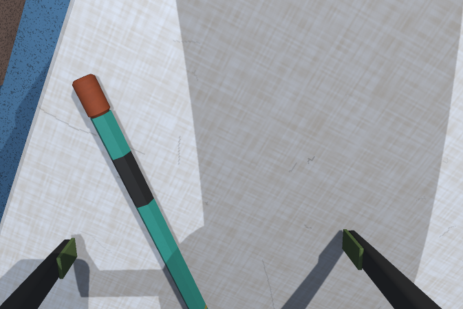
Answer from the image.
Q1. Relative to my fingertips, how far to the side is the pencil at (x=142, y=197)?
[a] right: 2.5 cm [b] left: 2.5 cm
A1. b

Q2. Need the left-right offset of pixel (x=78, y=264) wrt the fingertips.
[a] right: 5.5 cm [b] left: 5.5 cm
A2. b

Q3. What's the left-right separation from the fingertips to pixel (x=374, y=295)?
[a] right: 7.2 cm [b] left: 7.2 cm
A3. a

